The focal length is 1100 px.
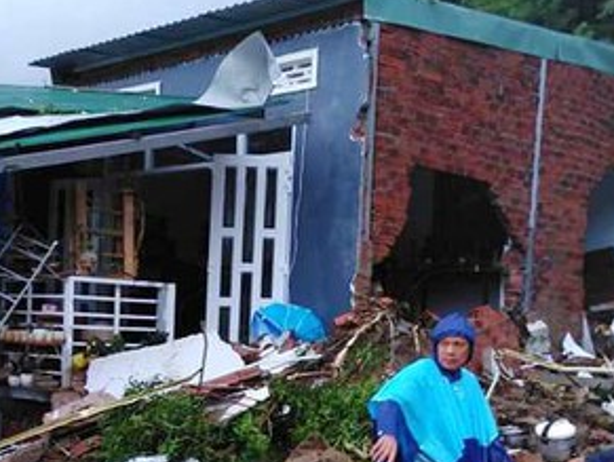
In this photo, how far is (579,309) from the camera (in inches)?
485

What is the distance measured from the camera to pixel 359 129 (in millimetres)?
10457

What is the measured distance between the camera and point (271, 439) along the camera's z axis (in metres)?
7.08

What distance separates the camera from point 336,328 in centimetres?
952

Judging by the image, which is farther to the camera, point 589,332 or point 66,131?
point 589,332

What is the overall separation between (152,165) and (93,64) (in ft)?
11.3

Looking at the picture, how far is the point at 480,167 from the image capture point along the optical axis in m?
11.3

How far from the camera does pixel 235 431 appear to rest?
7.15m

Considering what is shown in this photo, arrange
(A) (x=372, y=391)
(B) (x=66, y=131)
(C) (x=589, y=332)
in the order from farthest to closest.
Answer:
1. (C) (x=589, y=332)
2. (B) (x=66, y=131)
3. (A) (x=372, y=391)

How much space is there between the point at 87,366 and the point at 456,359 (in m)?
5.36

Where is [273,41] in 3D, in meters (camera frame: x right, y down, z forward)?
(-0.36, -1.91, 11.41)

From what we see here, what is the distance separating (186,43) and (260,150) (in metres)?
1.80

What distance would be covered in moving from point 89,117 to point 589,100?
220 inches

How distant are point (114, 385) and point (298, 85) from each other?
3637mm

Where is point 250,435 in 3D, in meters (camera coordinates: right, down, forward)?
(-0.36, 1.31, 6.99)

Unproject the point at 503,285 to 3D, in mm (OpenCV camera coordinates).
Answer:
(2018, 581, 11630)

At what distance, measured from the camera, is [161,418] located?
7368 mm

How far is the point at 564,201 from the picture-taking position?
12158 millimetres

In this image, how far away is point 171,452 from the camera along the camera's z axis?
7135 mm

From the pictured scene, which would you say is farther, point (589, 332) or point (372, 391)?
point (589, 332)

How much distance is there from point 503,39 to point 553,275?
8.31ft

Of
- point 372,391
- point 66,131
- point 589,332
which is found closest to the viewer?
point 372,391

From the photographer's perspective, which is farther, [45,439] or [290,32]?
[290,32]
